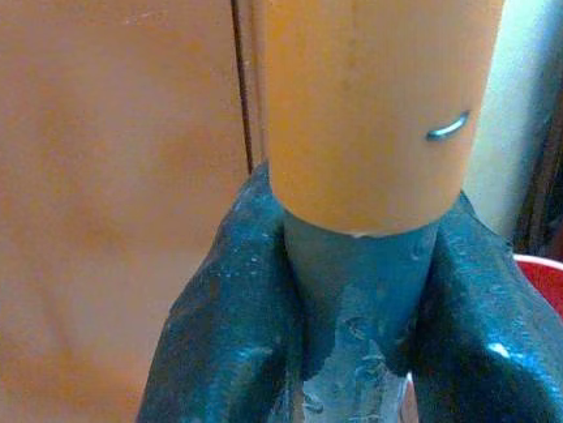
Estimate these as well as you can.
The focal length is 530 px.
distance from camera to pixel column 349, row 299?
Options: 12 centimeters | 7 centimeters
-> 7 centimeters
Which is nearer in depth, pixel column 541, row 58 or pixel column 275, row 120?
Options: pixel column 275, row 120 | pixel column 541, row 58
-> pixel column 275, row 120
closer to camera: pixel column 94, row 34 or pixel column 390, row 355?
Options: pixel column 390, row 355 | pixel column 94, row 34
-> pixel column 390, row 355
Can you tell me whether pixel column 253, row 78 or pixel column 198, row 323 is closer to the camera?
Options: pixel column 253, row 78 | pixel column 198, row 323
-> pixel column 198, row 323
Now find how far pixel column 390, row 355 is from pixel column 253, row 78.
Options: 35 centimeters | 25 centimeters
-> 35 centimeters
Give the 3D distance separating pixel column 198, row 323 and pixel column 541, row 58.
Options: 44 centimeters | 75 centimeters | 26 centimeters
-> 75 centimeters
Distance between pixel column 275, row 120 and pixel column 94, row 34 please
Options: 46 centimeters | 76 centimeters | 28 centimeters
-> 28 centimeters
